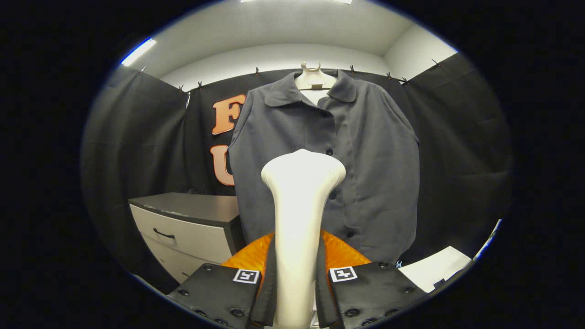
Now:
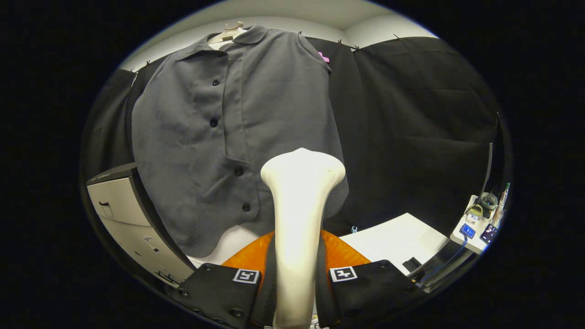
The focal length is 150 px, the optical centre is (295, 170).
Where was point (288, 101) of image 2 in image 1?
[392, 175]
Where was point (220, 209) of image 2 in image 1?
hidden
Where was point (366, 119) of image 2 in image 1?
[423, 159]
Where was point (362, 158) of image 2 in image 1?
[419, 198]
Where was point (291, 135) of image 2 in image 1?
[393, 204]
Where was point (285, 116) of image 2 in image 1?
[390, 189]
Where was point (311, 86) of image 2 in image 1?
[408, 160]
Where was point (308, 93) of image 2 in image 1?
[406, 167]
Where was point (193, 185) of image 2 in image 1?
hidden
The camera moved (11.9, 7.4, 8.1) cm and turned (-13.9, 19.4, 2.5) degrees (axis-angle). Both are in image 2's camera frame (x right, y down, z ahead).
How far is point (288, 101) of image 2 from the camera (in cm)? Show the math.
Same point in image 1: (392, 175)
Lens distortion: too large to triangulate
Depth ≈ 24.5 cm
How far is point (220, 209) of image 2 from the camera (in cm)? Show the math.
Same point in image 1: hidden, so can't triangulate
Depth ≈ 25.0 cm
